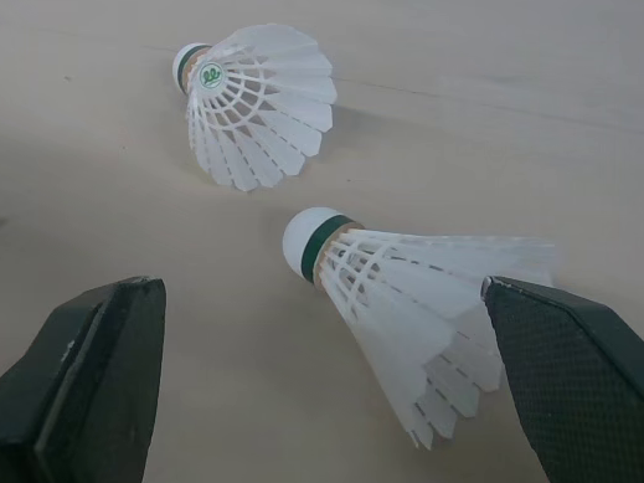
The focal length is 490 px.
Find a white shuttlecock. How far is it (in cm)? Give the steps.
Position in the image: (261, 93)
Edge pixels: (242, 30), (279, 181)
Size in the image = √((279 - 242)² + (181 - 30)²) = 155 px
Actual size ≈ 6.0 cm
Distance = focal length × actual size / size in the image = 490 × 6.0 / 155 = 19.0 cm
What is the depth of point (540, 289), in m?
0.087
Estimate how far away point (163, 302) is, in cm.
10.0
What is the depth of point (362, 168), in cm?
21.0
